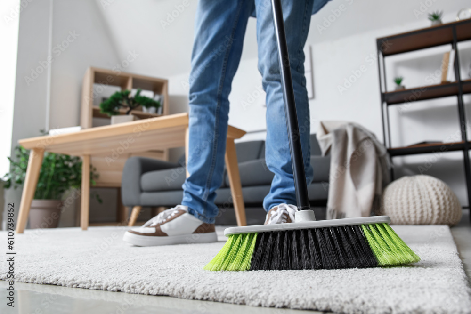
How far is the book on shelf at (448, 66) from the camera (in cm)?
226.0
